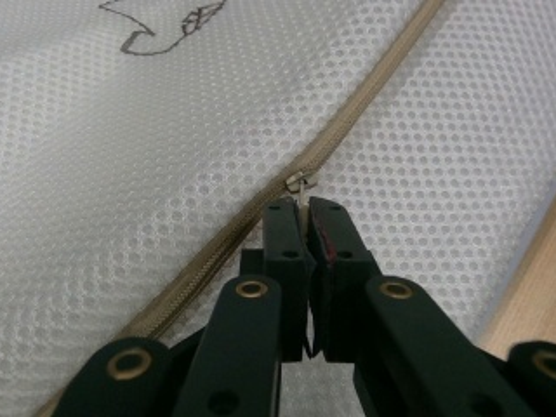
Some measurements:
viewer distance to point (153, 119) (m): 0.15
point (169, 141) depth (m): 0.13
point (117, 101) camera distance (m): 0.16
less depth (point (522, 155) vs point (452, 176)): point (452, 176)
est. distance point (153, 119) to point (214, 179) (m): 0.06
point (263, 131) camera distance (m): 0.12
